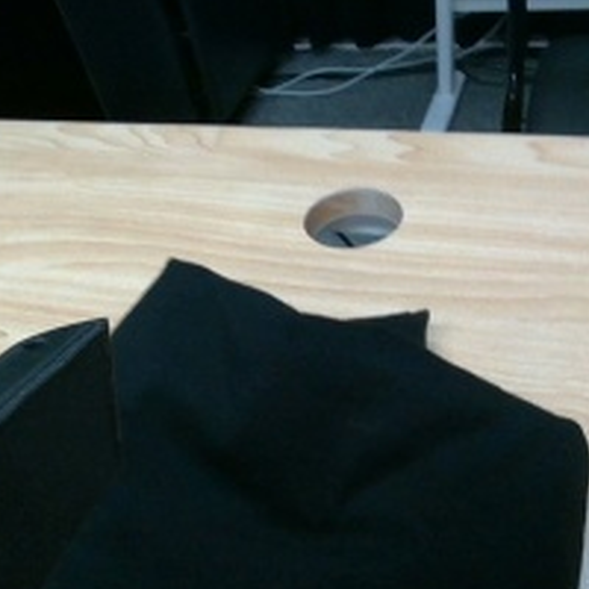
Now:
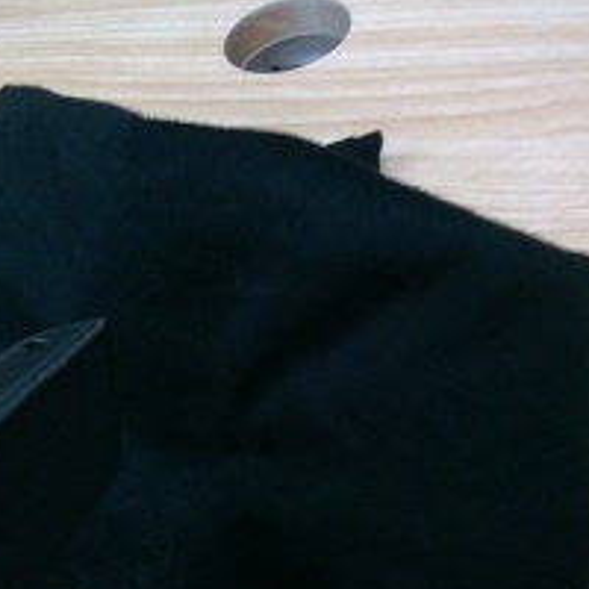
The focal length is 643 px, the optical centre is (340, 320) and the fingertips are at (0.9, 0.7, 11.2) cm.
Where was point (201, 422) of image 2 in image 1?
[313, 513]
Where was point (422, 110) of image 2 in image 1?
[456, 291]
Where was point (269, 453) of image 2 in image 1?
[361, 537]
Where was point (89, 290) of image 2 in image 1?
[248, 417]
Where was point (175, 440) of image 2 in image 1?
[294, 524]
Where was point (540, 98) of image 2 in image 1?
[543, 292]
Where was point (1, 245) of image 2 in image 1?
[184, 379]
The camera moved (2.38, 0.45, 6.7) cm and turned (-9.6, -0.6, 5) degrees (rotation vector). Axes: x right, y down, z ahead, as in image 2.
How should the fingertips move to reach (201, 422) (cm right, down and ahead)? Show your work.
Match in image 1: (313, 513)
Lens distortion: small
With the camera's turn undone = (313, 513) rotated by (9.6, 0.6, -5) degrees = (332, 402)
Shift in x = 332 - 201 = 131 px
Pixels from centre = 332 - 340 = -8 px
Depth = (focal length * move right - pixels from centre * move ahead) / shift = (643 * 2.38 - (-8) * 6.7) / 131 = (1530.34 - (-53.6)) / 131 = 1583.94 / 131 = 12.1 cm
Right of the camera = (x - centre x) * depth / focal length = (201 - 340) * 12.1 / 643 = -2.6 cm
Down from the camera = (y - centre y) * depth / focal length = (422 - 320) * 12.1 / 643 = 1.9 cm
Offset = (right, down, depth) - fingertips = (-2.6, 1.9, 12.1) - (0.9, 0.7, 11.2) = (-3.5, 1.2, 0.9) cm
Between the fingers? maybe
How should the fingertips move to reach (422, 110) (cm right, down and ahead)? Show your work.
Match in image 1: (456, 291)
Lens distortion: small
With the camera's turn undone = (456, 291) rotated by (9.6, 0.6, -5) degrees = (458, 170)
Shift in y = 170 - 110 = 60 px
Pixels from centre = 170 - 320 = -150 px
Depth = (focal length * move down - pixels from centre * move ahead) / shift = (643 * 0.45 - (-150) * 6.7) / 60 = (289.35 - (-1005)) / 60 = 1294.35 / 60 = 21.6 cm
Right of the camera = (x - centre x) * depth / focal length = (422 - 340) * 21.6 / 643 = 2.8 cm
Down from the camera = (y - centre y) * depth / focal length = (110 - 320) * 21.6 / 643 = -7.1 cm
Offset = (right, down, depth) - fingertips = (2.8, -7.1, 21.6) - (0.9, 0.7, 11.2) = (1.9, -7.8, 10.4) cm
Between the fingers? no
